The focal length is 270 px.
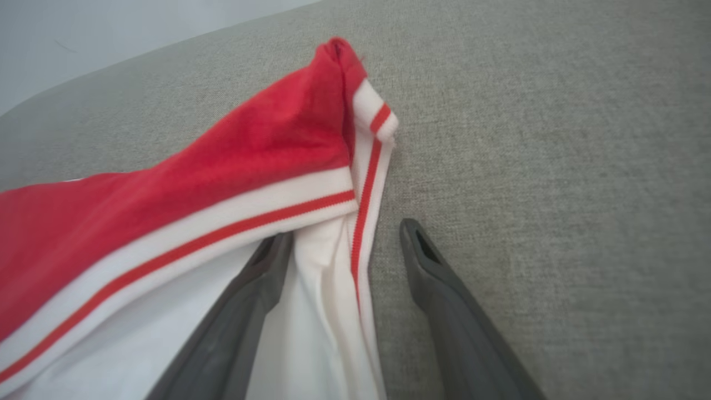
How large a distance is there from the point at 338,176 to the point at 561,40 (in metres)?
0.122

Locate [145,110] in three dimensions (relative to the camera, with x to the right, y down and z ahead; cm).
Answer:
(-14.3, -7.6, 18.1)

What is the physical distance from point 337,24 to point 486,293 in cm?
19.7

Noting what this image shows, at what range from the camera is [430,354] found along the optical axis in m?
0.074

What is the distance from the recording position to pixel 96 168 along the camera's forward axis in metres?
0.155

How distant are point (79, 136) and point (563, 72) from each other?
29.2 cm

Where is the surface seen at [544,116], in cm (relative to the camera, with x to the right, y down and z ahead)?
(7.0, -4.0, 10.0)

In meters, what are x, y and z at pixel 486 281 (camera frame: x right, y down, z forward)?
(0.037, 0.017, 0.078)

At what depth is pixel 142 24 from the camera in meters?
0.441

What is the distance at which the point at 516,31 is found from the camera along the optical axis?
131 millimetres

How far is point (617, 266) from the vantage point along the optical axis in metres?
0.071

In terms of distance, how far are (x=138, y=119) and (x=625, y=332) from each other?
10.11 inches

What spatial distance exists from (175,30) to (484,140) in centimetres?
57.3

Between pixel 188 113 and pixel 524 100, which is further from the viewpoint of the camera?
pixel 188 113

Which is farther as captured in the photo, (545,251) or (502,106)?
(502,106)

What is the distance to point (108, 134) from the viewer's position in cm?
17.5

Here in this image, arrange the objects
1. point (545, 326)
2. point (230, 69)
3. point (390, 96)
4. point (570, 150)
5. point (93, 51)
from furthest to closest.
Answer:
point (93, 51)
point (230, 69)
point (390, 96)
point (570, 150)
point (545, 326)

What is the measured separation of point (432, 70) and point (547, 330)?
0.390ft

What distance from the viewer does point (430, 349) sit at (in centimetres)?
7.4

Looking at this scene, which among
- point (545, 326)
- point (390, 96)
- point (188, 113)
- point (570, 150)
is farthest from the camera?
point (188, 113)

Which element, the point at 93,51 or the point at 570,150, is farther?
the point at 93,51

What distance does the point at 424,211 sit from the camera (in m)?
0.093

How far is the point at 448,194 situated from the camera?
9.4cm
